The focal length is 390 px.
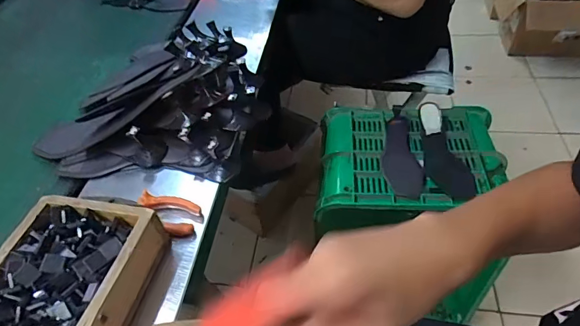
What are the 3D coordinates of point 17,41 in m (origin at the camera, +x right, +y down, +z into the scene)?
(-0.609, -0.271, 0.879)

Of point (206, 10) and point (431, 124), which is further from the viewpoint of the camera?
point (206, 10)

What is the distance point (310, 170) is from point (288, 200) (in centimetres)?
15.7

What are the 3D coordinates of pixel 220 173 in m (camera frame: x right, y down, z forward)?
(-0.095, 0.014, 0.543)

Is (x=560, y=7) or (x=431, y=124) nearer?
(x=431, y=124)

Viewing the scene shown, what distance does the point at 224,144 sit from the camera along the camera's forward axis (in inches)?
23.00

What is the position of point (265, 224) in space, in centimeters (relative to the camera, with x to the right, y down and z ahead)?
(-8.9, 21.8, 140.1)

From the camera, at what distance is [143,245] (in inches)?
17.13

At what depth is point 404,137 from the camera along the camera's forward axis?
91.0cm

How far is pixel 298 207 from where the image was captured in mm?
1455

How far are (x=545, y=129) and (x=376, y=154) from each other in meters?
1.43

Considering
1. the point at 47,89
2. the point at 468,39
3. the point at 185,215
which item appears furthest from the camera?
the point at 468,39

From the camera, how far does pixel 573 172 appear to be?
0.35 m

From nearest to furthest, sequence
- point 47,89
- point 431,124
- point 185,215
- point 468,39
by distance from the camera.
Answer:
point 185,215 → point 47,89 → point 431,124 → point 468,39

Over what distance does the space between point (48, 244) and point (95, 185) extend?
0.521ft

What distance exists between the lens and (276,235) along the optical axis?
1423 millimetres

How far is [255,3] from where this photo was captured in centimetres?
92.6

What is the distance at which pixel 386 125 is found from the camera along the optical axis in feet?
3.05

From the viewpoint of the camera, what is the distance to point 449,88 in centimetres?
97.7

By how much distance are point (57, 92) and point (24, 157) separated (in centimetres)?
19.4

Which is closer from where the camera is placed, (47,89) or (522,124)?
(47,89)

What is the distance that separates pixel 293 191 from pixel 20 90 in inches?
32.94
